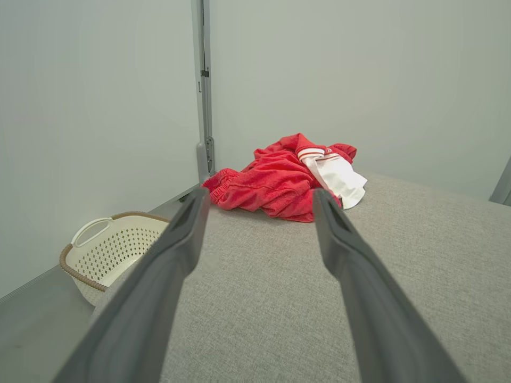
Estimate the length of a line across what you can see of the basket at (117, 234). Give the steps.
Physical size ≈ 24.0 cm
Opposite edges: (75, 279), (140, 211)
Size in the image = √((140 - 75)² + (279 - 211)²) = 94 px
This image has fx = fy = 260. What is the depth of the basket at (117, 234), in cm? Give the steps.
Distance from the camera = focal length × physical size / size in the image = 260 × 24.0 / 94 = 66.4 cm
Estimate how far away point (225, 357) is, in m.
0.221
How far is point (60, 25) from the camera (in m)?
0.526
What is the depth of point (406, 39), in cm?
66.1
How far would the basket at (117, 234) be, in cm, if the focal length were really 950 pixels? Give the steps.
Distance from the camera = focal length × physical size / size in the image = 950 × 24.0 / 94 = 242.6 cm
